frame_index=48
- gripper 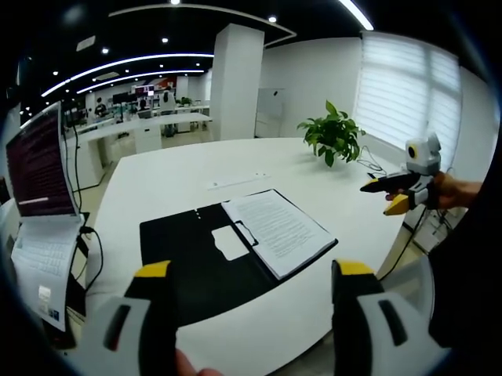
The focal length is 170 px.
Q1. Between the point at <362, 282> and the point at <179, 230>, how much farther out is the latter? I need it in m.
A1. About 0.341 metres.

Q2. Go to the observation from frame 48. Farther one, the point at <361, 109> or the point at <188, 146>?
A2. The point at <361, 109>.

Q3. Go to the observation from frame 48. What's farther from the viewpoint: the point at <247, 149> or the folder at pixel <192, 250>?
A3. The point at <247, 149>.

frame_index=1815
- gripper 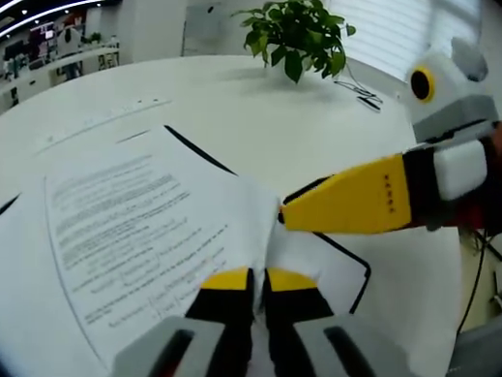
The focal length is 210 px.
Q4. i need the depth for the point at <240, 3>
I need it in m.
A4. About 1.926 metres.

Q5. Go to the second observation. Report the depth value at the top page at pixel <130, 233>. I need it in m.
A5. About 0.137 metres.

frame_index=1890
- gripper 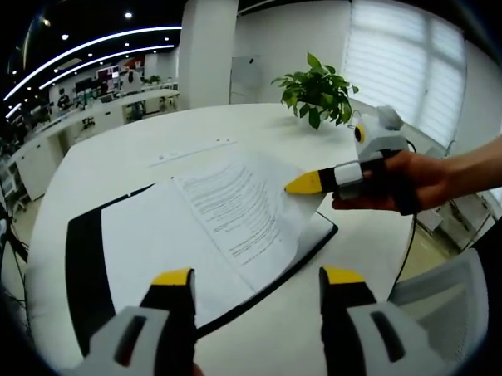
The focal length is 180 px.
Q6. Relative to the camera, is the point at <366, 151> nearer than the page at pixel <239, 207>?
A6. Yes.

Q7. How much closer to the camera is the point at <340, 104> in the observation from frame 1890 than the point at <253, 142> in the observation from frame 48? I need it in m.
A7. 0.504 metres.

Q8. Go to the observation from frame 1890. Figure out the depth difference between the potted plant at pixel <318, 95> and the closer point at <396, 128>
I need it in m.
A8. About 0.496 metres.

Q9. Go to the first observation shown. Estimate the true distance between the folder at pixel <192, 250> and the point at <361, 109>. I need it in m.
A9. About 2.680 metres.

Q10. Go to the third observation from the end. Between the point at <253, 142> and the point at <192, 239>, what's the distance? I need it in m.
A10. About 0.974 metres.

